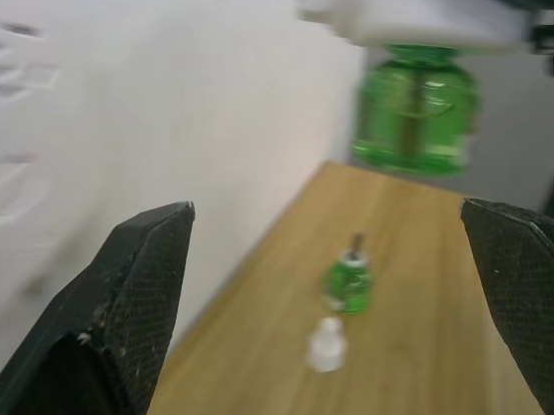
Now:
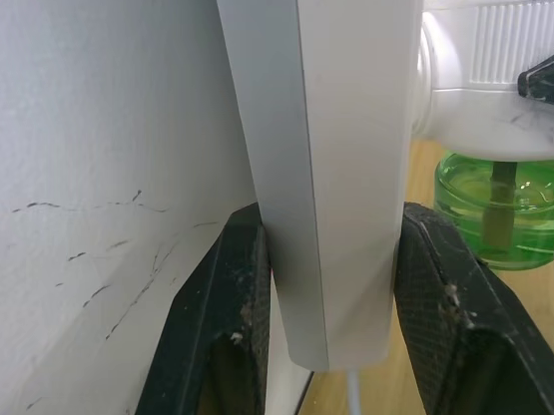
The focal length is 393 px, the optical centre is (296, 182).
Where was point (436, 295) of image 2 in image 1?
on the gripper
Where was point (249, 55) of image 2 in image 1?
out of view
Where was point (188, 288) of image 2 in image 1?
on the gripper
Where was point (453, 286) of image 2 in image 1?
on the gripper
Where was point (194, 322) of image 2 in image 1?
on the gripper
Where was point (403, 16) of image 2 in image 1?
out of view
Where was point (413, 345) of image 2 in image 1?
on the gripper
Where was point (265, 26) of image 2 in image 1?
out of view
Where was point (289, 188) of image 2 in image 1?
out of view
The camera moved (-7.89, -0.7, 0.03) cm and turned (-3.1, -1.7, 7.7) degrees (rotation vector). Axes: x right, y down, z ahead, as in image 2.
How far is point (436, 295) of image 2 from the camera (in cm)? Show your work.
Match in image 1: it moves with the camera, so can't triangulate
Depth ≈ 6.4 cm
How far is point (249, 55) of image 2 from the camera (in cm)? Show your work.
Match in image 1: out of view, so can't triangulate
Depth ≈ 6.3 cm
